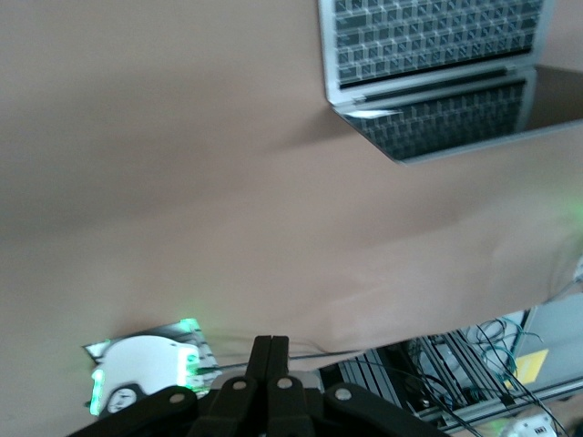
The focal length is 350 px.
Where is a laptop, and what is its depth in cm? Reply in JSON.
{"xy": [430, 77], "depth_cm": 46.6}
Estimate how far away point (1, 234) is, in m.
0.466
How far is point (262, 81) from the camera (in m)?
0.429
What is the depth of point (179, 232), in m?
0.523
